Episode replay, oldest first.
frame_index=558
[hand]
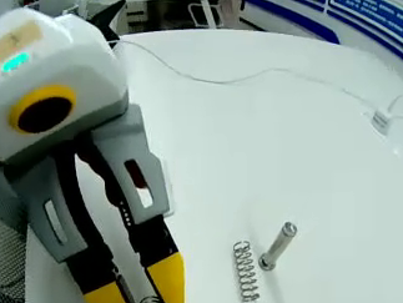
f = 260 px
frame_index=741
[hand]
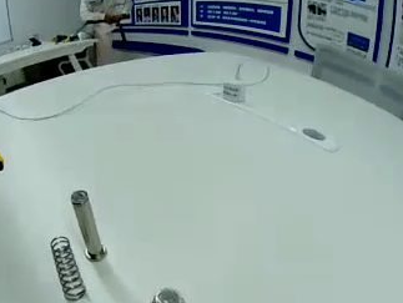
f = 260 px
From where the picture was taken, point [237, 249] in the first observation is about 224 millimetres away.
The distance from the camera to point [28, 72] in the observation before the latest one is 72 millimetres.
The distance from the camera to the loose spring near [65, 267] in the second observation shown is 155 millimetres.
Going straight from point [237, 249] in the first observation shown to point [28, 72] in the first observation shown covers 212 millimetres.
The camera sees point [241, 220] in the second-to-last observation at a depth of 253 millimetres.
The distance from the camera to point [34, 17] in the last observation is 3374 millimetres.
